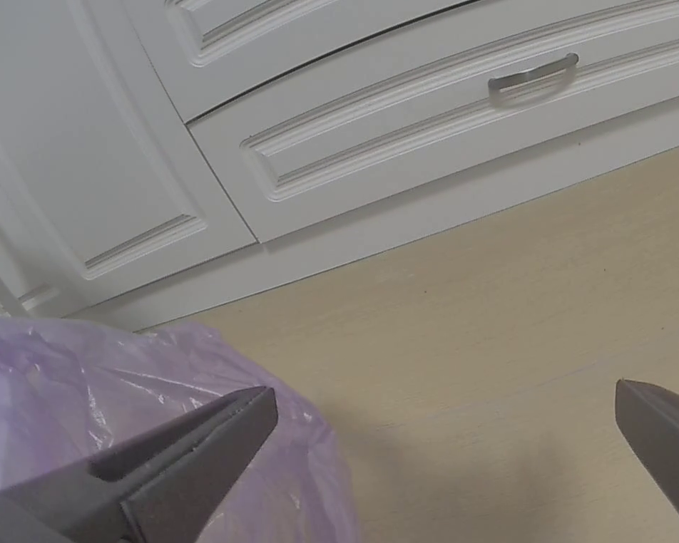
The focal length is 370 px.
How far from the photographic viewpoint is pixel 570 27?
28.5 cm

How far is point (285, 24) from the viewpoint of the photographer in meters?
0.333

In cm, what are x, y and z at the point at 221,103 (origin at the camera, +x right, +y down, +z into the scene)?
(-14.3, -18.5, 40.0)

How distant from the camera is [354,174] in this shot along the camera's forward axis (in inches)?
17.04

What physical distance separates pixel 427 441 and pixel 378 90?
344mm

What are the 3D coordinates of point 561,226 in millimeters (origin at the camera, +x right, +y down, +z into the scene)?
(253, -46, 372)

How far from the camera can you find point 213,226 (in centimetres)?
50.9

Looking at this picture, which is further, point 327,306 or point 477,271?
point 327,306

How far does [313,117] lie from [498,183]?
0.793 feet

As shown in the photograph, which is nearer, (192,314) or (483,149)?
(483,149)

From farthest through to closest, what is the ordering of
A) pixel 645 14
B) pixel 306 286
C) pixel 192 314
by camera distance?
pixel 192 314, pixel 306 286, pixel 645 14

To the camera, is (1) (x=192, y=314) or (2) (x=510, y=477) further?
(1) (x=192, y=314)

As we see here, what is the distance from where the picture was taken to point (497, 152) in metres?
0.389

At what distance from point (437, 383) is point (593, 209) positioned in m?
0.276

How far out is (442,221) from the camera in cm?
47.0

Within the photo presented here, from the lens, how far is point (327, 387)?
379 mm

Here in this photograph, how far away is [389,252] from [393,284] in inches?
2.68

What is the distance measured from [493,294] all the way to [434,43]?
271 millimetres

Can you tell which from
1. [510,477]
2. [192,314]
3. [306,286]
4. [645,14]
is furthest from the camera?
[192,314]

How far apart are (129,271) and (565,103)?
2.203ft

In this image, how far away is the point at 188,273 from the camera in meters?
0.579

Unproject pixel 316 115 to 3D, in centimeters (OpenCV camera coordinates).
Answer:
(-3.1, -17.2, 39.8)

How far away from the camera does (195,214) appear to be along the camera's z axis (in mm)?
500
